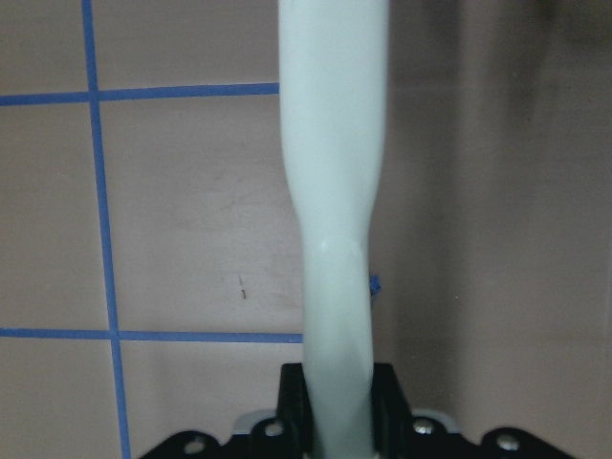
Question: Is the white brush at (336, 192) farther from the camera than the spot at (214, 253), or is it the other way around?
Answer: That's the spot at (214, 253).

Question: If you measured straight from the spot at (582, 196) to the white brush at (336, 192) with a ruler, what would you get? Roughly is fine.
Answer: I get 14 inches.

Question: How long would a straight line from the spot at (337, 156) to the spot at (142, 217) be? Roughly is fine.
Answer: It comes to 14 inches.

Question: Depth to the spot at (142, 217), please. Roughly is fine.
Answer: Close to 17 inches.

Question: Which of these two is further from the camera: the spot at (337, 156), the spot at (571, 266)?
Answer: The spot at (571, 266), by depth.

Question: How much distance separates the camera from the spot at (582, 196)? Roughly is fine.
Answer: It's 16 inches away.

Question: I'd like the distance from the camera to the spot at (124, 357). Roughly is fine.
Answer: I'd say 18 inches.

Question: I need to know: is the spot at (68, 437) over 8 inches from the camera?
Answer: Yes

